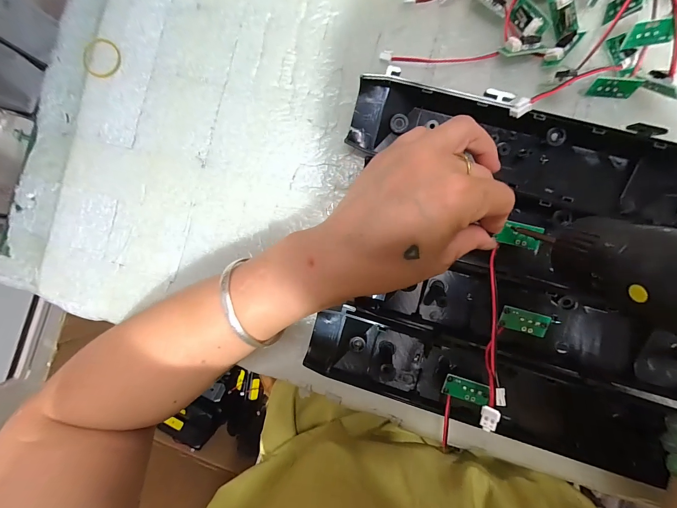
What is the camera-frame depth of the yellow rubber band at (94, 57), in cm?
25.1
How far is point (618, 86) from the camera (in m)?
0.210
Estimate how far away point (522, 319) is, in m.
0.203
